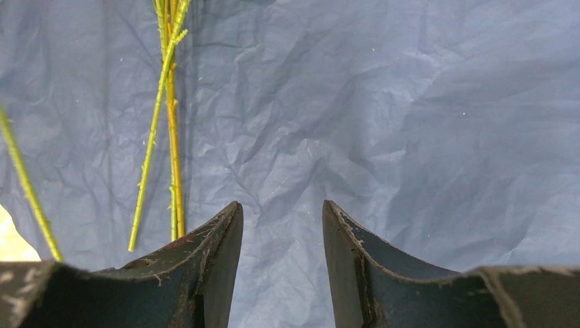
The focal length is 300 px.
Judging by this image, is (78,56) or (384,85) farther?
(78,56)

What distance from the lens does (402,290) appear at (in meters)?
0.050

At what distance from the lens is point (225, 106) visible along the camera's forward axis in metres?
0.265

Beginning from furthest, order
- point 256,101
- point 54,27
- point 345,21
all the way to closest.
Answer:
point 54,27
point 256,101
point 345,21

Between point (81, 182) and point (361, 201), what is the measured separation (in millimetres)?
299

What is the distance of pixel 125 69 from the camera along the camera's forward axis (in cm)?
30.1

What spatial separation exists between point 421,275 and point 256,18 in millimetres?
251

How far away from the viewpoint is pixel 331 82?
9.09 inches

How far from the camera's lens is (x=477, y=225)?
0.184 m

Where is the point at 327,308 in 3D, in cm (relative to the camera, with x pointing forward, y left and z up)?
(22.3, -2.9, -10.8)

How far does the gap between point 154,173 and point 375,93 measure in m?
0.218

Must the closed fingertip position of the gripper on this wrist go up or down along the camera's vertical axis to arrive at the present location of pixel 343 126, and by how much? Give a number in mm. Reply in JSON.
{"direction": "up", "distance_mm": 50}

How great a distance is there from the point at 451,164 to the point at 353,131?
0.070 m

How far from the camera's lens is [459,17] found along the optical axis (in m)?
0.206

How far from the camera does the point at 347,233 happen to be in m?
0.100

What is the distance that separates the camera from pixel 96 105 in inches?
12.31

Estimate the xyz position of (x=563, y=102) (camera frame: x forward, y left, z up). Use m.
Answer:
(0.181, -0.169, 0.039)

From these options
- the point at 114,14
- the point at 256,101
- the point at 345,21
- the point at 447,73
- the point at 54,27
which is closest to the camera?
the point at 447,73

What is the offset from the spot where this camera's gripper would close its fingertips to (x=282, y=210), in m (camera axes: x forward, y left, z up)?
(0.093, 0.003, -0.016)

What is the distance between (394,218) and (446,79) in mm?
103

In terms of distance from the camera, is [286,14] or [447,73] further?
[286,14]

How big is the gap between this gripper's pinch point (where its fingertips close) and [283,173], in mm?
94

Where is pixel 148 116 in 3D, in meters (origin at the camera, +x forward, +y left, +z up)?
(0.293, 0.142, 0.049)

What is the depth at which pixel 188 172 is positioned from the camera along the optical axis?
0.279m

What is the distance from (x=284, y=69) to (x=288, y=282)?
6.88 inches

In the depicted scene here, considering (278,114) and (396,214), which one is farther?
(278,114)

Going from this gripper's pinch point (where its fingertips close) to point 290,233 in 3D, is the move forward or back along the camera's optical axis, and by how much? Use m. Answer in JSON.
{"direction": "forward", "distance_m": 0.090}
